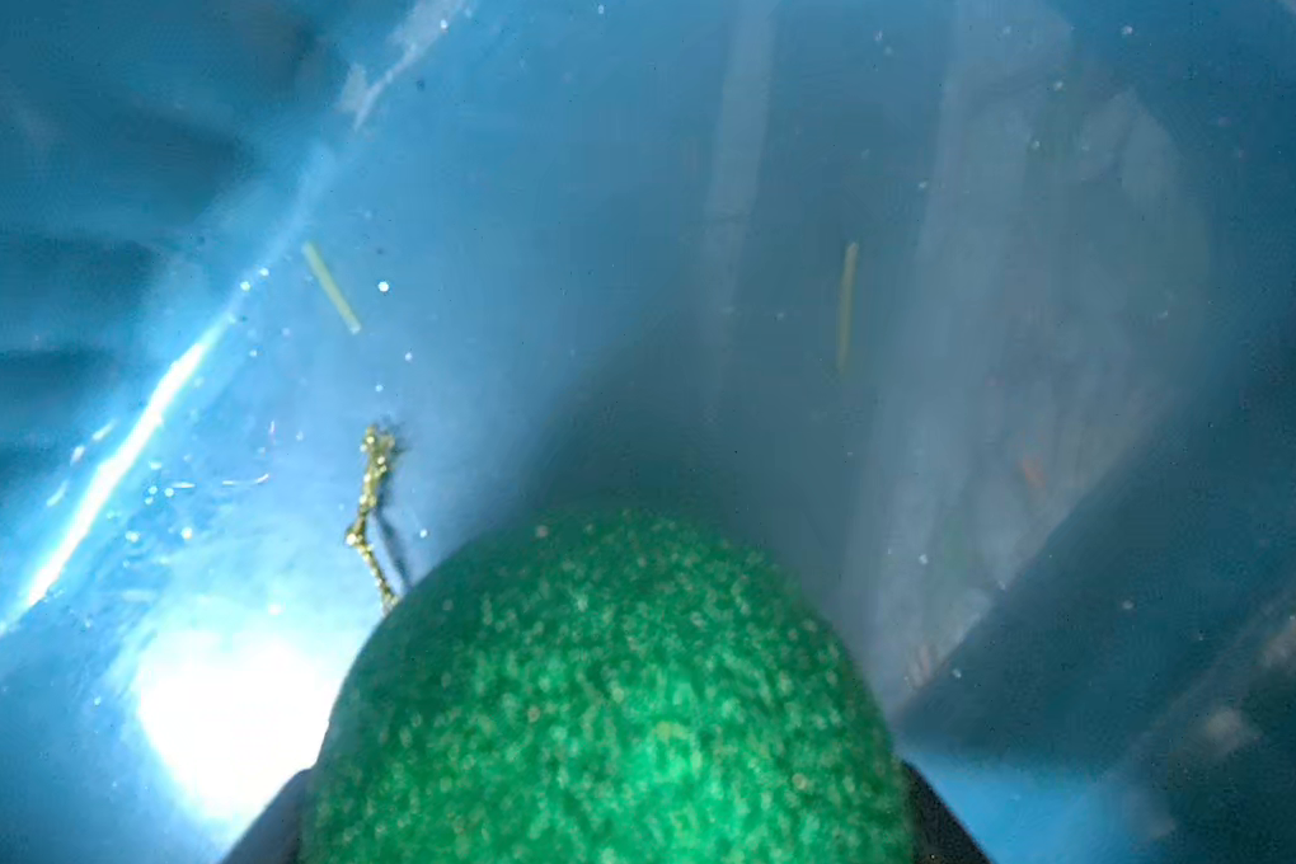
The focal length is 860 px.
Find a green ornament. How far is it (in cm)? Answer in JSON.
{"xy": [611, 825], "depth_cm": 6.2}
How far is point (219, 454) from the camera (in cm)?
11.5
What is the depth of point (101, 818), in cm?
12.1
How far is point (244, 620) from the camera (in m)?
0.12
